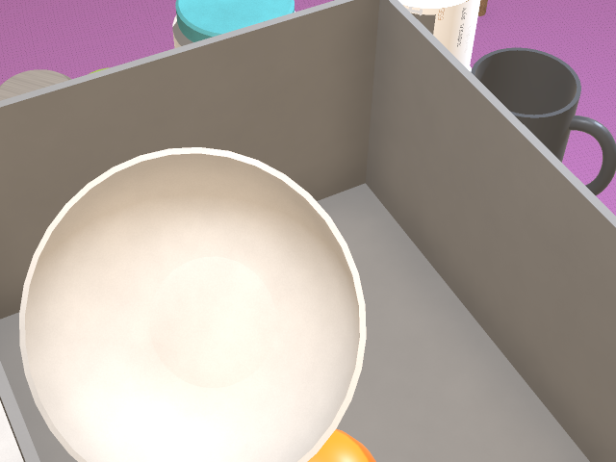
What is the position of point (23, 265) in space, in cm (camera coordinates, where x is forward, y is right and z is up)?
(64.0, -18.0, -2.2)

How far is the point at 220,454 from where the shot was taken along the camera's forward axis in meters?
0.507

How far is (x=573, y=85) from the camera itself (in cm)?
68.1

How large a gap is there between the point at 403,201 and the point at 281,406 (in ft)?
0.775

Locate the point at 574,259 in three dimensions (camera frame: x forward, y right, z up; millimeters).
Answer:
(539, 142, -15)

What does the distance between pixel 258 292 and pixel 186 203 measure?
5.9 cm

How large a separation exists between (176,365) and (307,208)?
0.370ft

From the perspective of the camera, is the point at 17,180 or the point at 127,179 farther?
the point at 17,180

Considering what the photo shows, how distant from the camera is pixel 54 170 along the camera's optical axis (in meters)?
0.600

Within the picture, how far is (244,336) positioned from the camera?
1.716ft

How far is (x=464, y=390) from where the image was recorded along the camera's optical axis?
0.630m

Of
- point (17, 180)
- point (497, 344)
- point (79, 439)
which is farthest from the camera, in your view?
point (497, 344)

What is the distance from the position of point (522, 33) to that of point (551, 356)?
1.663m

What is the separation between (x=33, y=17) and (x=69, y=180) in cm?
167.0

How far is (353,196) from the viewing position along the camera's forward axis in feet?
2.439

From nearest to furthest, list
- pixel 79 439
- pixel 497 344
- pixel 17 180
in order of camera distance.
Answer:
pixel 79 439 < pixel 17 180 < pixel 497 344

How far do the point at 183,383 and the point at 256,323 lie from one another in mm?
50

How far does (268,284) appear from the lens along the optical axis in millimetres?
522

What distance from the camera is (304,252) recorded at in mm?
510

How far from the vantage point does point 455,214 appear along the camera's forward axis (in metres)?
0.642

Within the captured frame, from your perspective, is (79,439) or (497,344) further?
(497,344)

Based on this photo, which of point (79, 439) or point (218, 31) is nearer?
point (79, 439)

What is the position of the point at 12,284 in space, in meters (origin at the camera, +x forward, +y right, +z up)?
(0.647, -0.188, -0.034)
